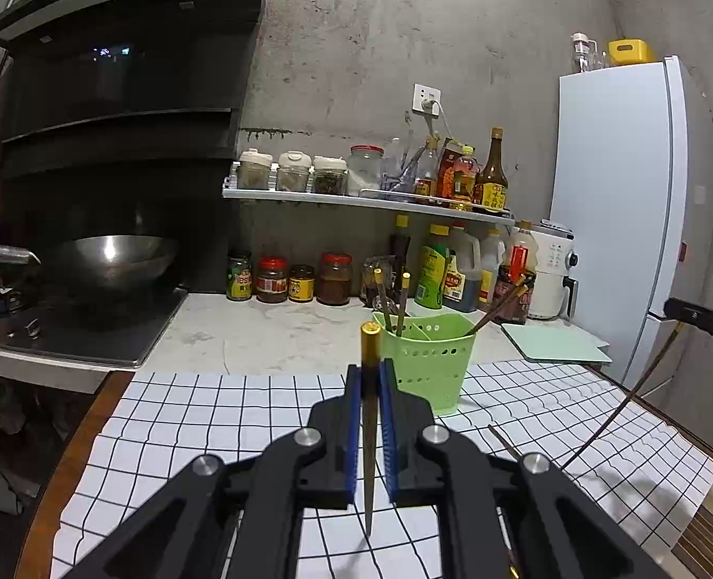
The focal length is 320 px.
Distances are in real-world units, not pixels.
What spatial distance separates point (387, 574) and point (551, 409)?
0.392 metres

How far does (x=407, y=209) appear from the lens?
779 mm

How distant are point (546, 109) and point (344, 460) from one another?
1.310m

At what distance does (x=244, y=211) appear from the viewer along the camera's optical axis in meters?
0.805

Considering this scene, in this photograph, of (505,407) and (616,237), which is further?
(616,237)

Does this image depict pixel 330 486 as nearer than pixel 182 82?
Yes

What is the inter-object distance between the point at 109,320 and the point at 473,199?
96.9 centimetres

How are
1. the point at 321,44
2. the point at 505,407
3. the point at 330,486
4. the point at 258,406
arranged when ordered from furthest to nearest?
the point at 321,44
the point at 505,407
the point at 258,406
the point at 330,486

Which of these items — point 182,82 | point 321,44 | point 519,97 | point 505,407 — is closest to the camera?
point 505,407

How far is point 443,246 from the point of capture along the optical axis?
2.900 feet

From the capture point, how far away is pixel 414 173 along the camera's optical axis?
0.807 meters

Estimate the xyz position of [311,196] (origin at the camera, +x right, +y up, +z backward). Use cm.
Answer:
(-10.2, 21.0, -71.0)

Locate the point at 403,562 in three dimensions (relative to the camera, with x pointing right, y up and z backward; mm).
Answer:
(39, -239, -207)

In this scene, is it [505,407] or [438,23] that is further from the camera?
[438,23]

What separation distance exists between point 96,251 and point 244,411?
0.643 meters

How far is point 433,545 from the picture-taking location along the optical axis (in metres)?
0.226

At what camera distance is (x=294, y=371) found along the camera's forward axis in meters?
0.523

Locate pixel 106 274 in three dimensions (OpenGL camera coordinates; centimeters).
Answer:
(-48.9, 3.2, -49.4)

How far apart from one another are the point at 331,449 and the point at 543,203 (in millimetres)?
1233

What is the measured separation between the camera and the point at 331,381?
1.650 ft

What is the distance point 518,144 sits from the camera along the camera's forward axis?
934 millimetres

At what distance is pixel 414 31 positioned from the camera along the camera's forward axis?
0.744 metres

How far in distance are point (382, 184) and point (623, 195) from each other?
2.454ft
